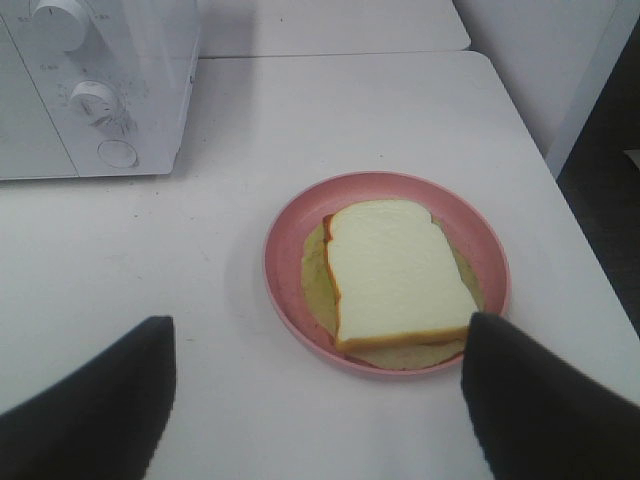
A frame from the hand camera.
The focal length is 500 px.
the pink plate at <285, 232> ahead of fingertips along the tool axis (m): 0.318
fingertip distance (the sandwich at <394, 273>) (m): 0.278
